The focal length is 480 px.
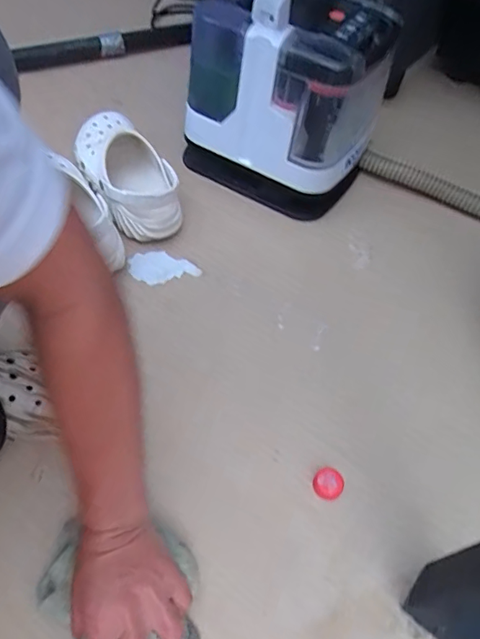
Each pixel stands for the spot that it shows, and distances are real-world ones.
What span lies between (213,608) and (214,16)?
2.027 feet

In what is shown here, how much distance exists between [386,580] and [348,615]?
47 mm

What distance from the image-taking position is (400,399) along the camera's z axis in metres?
0.54

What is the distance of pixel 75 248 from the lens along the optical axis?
0.873ft

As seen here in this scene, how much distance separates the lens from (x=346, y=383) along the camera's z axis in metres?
0.55

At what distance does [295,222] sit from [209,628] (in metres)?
0.51

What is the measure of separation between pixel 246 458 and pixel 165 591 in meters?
0.15

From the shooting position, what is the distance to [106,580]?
1.175 ft

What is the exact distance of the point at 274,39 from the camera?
52.4cm

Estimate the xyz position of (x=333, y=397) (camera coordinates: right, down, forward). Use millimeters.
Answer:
(105, 88, 542)

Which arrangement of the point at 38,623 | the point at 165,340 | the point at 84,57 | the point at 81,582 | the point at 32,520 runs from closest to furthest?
the point at 81,582
the point at 38,623
the point at 32,520
the point at 165,340
the point at 84,57

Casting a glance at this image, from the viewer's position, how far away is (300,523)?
0.46 meters

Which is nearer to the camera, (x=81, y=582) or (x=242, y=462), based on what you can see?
(x=81, y=582)

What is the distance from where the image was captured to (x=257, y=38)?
0.54 metres

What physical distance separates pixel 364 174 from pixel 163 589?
0.63 metres

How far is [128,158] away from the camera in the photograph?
652 mm

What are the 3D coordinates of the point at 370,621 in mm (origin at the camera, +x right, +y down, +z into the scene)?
(113, 263, 418)

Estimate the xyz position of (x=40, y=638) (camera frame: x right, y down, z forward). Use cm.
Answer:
(-16.5, 26.5, 39.9)

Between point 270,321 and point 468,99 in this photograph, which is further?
point 468,99

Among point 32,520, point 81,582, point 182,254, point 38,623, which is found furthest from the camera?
point 182,254

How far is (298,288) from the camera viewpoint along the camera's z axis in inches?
24.42

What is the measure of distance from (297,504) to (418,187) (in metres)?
0.51

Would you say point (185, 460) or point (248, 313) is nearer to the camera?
point (185, 460)
